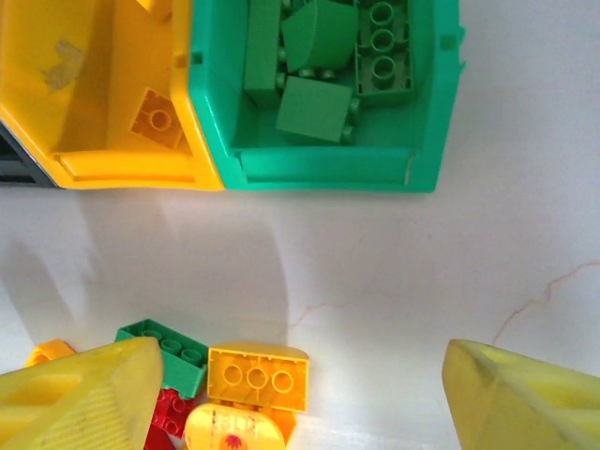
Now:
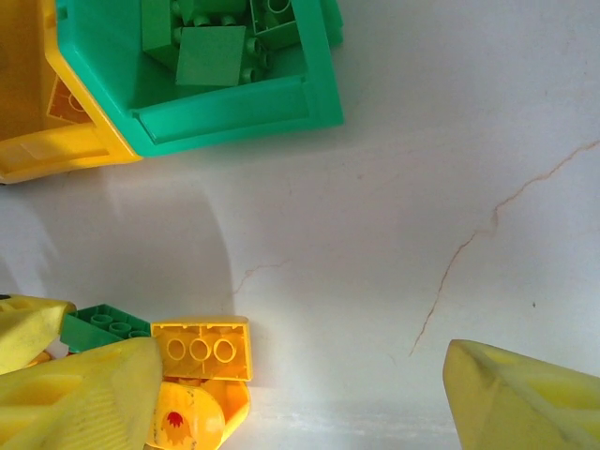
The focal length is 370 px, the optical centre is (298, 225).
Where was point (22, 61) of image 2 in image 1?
[98, 68]
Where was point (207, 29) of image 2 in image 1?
[314, 83]
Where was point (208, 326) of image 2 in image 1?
[269, 357]
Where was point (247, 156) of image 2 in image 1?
[321, 199]
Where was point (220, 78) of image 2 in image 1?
[322, 131]
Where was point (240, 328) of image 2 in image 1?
[302, 363]
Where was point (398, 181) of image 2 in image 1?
[465, 246]
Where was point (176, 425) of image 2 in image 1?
[234, 447]
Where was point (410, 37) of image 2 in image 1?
[491, 119]
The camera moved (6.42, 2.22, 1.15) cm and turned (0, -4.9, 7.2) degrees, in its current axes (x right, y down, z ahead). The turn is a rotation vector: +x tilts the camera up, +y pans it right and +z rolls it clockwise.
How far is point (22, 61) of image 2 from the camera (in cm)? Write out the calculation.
Same point in image 1: (98, 68)
Lens distortion: small
With the camera's turn undone = (98, 68) rotated by (0, 4.9, -7.2) degrees = (120, 98)
Disparity in x = 120 - 22 = 98 px
Pixels from centre = 120 - 298 = -178 px
Depth = (focal length * move right - pixels from centre * move ahead) / disparity = (370 * 6.42 - (-178) * 1.15) / 98 = (2375.4 - (-204.7)) / 98 = 2580.1 / 98 = 26.3 cm
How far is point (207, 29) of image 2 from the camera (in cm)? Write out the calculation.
Same point in image 1: (314, 83)
Lens distortion: small
With the camera's turn undone = (314, 83) rotated by (0, 4.9, -7.2) degrees = (328, 79)
Disparity in x = 328 - 207 = 121 px
Pixels from centre = 328 - 298 = 30 px
Depth = (focal length * move right - pixels from centre * move ahead) / disparity = (370 * 6.42 - 30 * 1.15) / 121 = (2375.4 - 34.5) / 121 = 2340.9 / 121 = 19.3 cm
